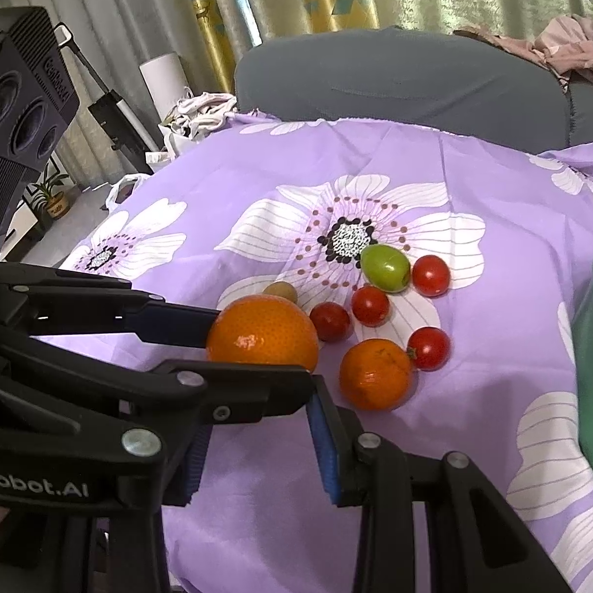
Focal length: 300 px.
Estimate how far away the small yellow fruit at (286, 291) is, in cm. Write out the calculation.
Real size ≈ 2.3 cm
Opposite edges: (268, 285), (297, 295)
Apparent size = √((297 - 268)² + (295 - 285)²) = 31 px
Distance from the camera = focal length · real size / apparent size = 300 · 2.3 / 31 = 22.3 cm
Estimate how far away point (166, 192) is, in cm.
43.7
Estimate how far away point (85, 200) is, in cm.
184.3
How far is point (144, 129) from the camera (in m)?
1.193
